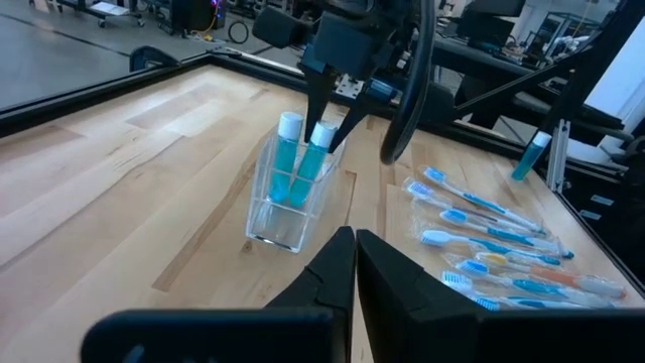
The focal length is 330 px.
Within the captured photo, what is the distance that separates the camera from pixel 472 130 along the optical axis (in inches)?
32.04

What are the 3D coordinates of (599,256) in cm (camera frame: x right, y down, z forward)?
(38.8, 10.3, 45.8)

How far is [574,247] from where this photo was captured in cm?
46.5

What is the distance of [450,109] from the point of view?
0.993ft

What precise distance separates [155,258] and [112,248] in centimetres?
3.8

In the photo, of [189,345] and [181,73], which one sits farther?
[181,73]

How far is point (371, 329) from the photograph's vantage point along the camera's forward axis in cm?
8.5

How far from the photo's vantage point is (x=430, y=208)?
0.468 meters

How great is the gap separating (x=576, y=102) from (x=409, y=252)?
524 mm

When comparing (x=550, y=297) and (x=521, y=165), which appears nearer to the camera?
(x=550, y=297)

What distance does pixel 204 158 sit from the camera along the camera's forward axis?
442 millimetres

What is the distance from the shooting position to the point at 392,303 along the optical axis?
68 millimetres

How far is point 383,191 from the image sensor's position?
18.96 inches

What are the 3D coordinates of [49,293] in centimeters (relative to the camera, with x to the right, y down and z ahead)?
(-19.4, 7.7, 22.7)

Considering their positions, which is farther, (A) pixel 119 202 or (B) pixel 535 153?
(B) pixel 535 153

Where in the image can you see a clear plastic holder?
(274,218)

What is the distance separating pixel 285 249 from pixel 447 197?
298mm

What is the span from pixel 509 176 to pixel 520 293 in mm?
394
